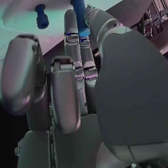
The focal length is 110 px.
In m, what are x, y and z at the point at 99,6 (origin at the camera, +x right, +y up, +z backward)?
(0.026, 0.115, -0.171)

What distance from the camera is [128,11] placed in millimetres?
278

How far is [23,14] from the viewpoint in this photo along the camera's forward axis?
0.10m

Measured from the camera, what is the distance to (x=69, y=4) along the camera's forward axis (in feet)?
0.40

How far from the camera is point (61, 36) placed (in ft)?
0.71

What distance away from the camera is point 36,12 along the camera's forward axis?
108mm

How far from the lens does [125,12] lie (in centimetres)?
27.3

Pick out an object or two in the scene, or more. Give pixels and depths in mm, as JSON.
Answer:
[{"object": "small blue peg", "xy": [79, 13], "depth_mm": 119}]

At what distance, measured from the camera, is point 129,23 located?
0.44 meters

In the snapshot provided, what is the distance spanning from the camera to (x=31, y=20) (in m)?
0.12
